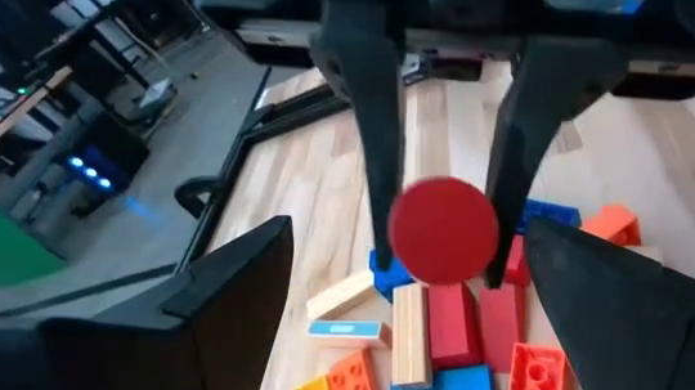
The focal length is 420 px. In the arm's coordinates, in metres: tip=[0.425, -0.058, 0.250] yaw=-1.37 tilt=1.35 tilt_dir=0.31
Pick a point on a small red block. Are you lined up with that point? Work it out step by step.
Small red block: at (456, 345)
Spot straight below the gripper: (413, 245)
Gap right in the picture ≈ -0.042 m (as if seen from straight overhead; perspective puts the point's pixel right of the landing spot)
Gap up in the picture ≈ 0.090 m (as if seen from straight overhead; perspective puts the point's pixel below the landing spot)
Picture right, in the arm's axes = (cos(yaw), sin(yaw)) = (cos(-1.37), sin(-1.37)) = (0.199, -0.980)
Picture up, in the arm's axes = (-sin(yaw), cos(yaw)) = (0.980, 0.199)
Move = gap right * picture right + gap up * picture up = -0.042 * (0.199, -0.980) + 0.090 * (0.980, 0.199) = (0.080, 0.059) m
Goal = tip + move = (0.425, -0.058) + (0.080, 0.059) = (0.505, 0.001) m
Length of the move = sqrt(0.080^2 + 0.059^2) = 0.099 m
Lined up (within 0.02 m)? 0.099 >= 0.02, so no
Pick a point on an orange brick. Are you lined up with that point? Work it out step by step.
Orange brick: at (615, 225)
Spot straight below the gripper: (413, 245)
Gap right in the picture ≈ 0.090 m
Gap up in the picture ≈ 0.138 m
Picture right, in the arm's axes = (cos(yaw), sin(yaw)) = (cos(-1.37), sin(-1.37)) = (0.199, -0.980)
Picture up, in the arm's axes = (-sin(yaw), cos(yaw)) = (0.980, 0.199)
Move = gap right * picture right + gap up * picture up = 0.090 * (0.199, -0.980) + 0.138 * (0.980, 0.199) = (0.153, -0.061) m
Goal = tip + move = (0.425, -0.058) + (0.153, -0.061) = (0.578, -0.119) m
Length of the move = sqrt(0.153^2 + (-0.061)^2) = 0.165 m
Lined up (within 0.02 m)? 0.165 >= 0.02, so no
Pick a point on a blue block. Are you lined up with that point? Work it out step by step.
Blue block: at (389, 282)
Spot straight below the gripper: (413, 245)
Gap right in the picture ≈ -0.087 m
Gap up in the picture ≈ 0.158 m (as if seen from straight overhead; perspective puts the point's pixel below the landing spot)
Picture right, in the arm's axes = (cos(yaw), sin(yaw)) = (cos(-1.37), sin(-1.37)) = (0.199, -0.980)
Picture up, in the arm's axes = (-sin(yaw), cos(yaw)) = (0.980, 0.199)
Move = gap right * picture right + gap up * picture up = -0.087 * (0.199, -0.980) + 0.158 * (0.980, 0.199) = (0.138, 0.117) m
Goal = tip + move = (0.425, -0.058) + (0.138, 0.117) = (0.563, 0.059) m
Length of the move = sqrt(0.138^2 + 0.117^2) = 0.181 m
Lined up (within 0.02 m)? 0.181 >= 0.02, so no
